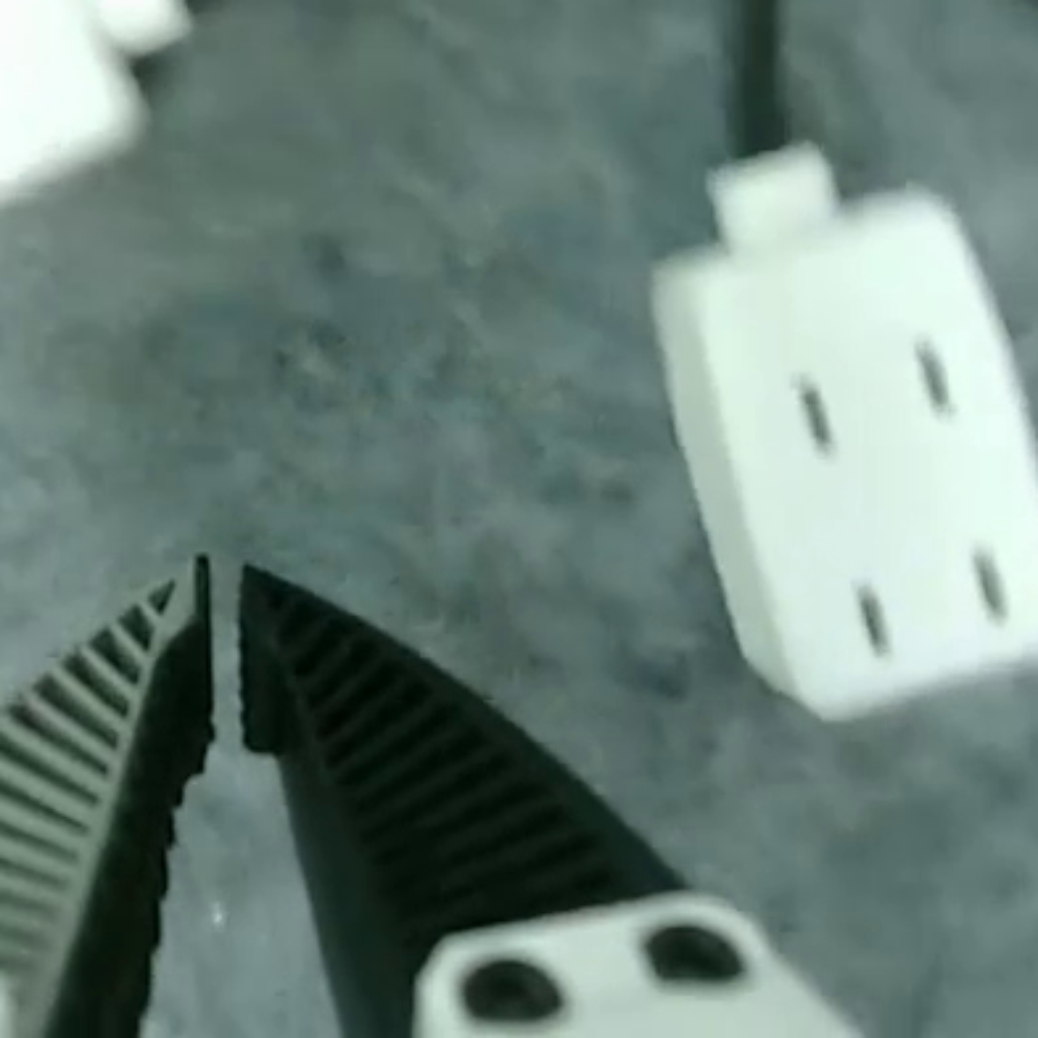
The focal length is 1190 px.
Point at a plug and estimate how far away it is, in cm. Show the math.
Pixel: (851, 423)
Endpoints: (777, 153), (929, 690)
Span in pixels = sqrt((929 - 777)^2 + (690 - 153)^2) = 558 px
Real span: about 5.7 cm
Distance = focal length * real span / span in pixels = 1190 * 5.7 / 558 = 12.2 cm
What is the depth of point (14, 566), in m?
0.137
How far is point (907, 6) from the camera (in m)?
0.134
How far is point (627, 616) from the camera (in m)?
0.139
